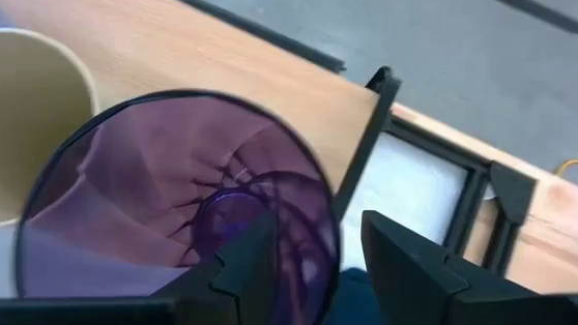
the depth at the surface at (457, 31)?
About 1.47 metres from the camera.
Camera-wise, the surface at (381, 271) or the surface at (335, 25), which is closer?
It looks like the surface at (381, 271) is nearer.
Please report the distance between the lens and the surface at (426, 7).
It's roughly 1.48 metres from the lens.
How far is the surface at (416, 167) from me, looking through this camera?
The depth is 0.42 metres.
